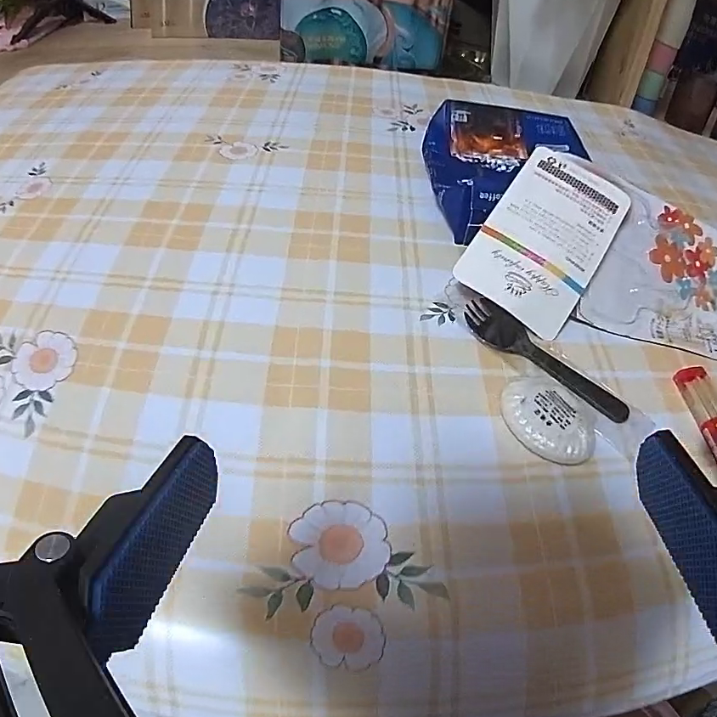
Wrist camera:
After turning the picture upside down, would the white card seen at (537, 253) end up nearer the bottom edge than the blue packet seen at (476, 145)?
No
When a scanner sweeps this picture from top to bottom, does it reach the blue packet seen at (476, 145) later than the white card seen at (537, 253)?
No
